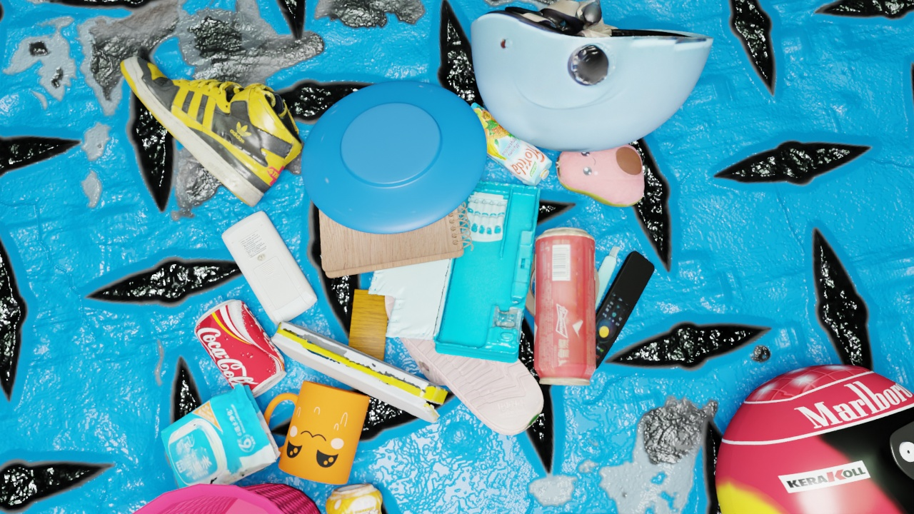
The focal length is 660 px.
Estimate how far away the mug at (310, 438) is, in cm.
73.1
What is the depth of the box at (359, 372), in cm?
72.0
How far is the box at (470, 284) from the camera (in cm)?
75.5
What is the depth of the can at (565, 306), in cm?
72.5
